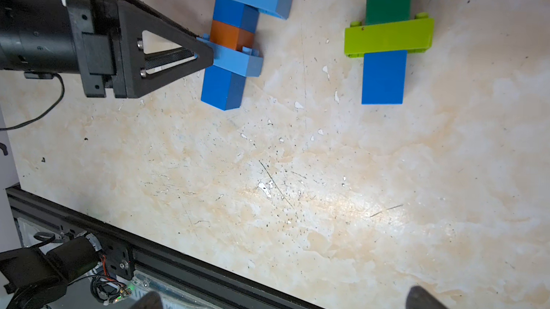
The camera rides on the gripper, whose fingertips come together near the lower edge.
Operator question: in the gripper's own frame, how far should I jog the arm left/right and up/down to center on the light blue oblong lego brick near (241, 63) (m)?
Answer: Left by 0.043 metres; up by 0.061 metres.
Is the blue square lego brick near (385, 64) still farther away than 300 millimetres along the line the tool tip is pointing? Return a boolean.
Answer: False
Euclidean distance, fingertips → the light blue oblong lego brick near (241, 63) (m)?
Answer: 0.209 metres.
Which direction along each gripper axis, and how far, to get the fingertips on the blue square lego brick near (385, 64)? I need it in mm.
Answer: Right by 80 millimetres; up by 66 millimetres; forward by 146 millimetres.
